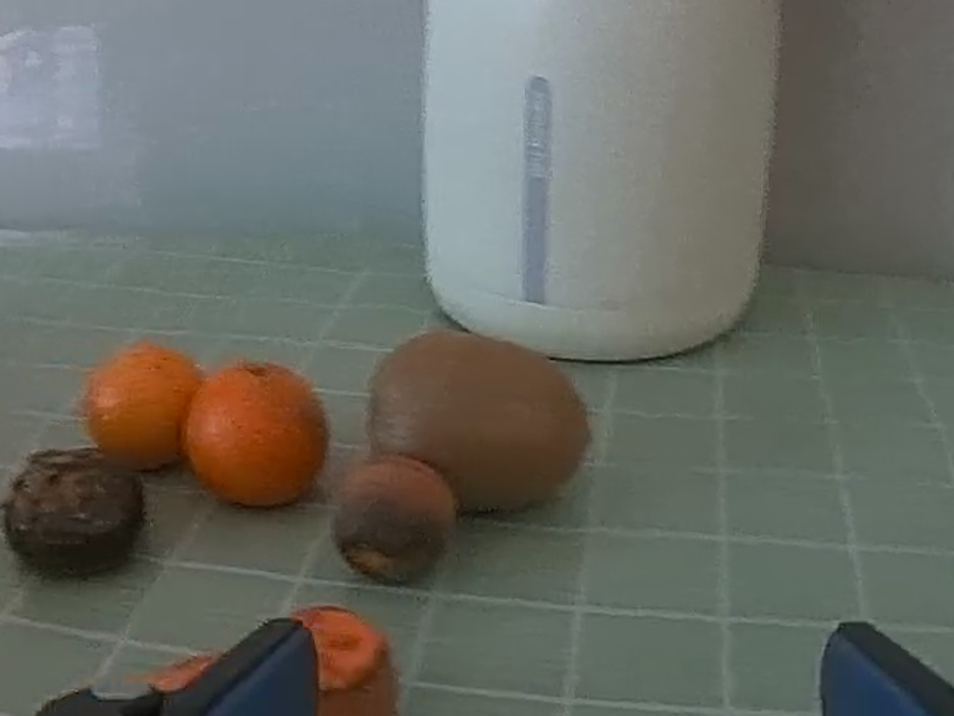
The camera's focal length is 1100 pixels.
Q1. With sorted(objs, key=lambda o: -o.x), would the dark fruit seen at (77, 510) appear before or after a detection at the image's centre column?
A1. after

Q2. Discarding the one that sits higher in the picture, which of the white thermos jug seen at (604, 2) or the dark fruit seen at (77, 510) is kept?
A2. the dark fruit

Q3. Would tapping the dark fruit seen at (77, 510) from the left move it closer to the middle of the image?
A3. yes

